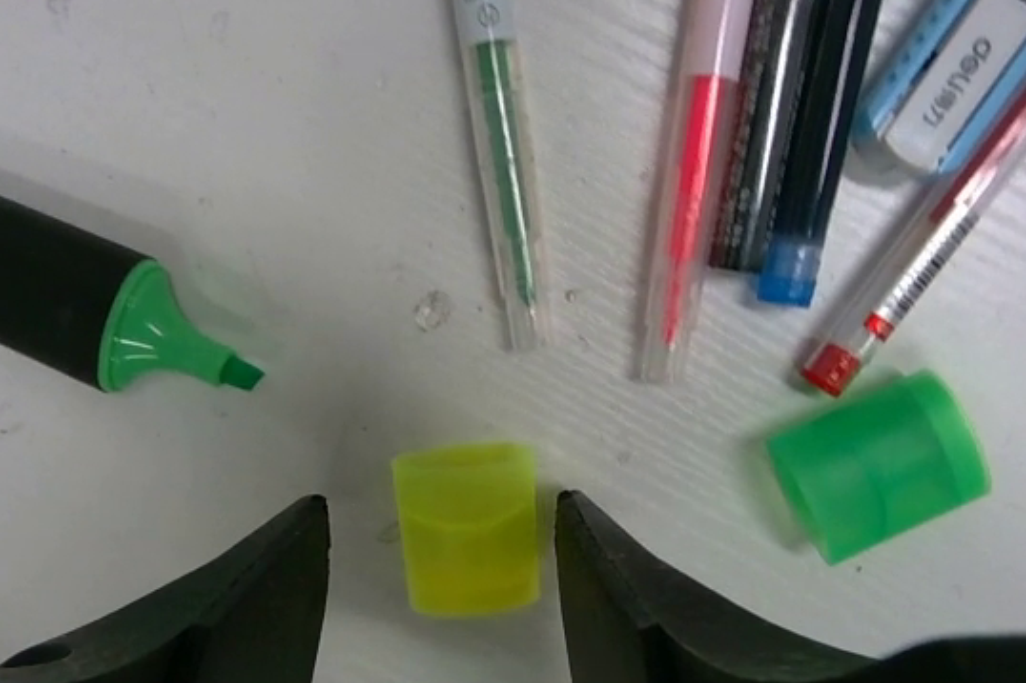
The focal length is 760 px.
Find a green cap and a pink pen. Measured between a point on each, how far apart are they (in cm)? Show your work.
Green cap: pixel (866, 472), depth ≈ 13.3 cm
Pink pen: pixel (666, 311), depth ≈ 13.7 cm
Gap in the image plane ≈ 4.5 cm
Depth gap = 13.7 − 13.3 = 0.4 cm
Straight-line distance = √(gap in the image plane² + depth gap²) = √(4.5² + 0.4²) = 4.5 cm
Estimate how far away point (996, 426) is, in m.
0.141
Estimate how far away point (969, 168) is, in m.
0.126
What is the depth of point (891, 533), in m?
0.135
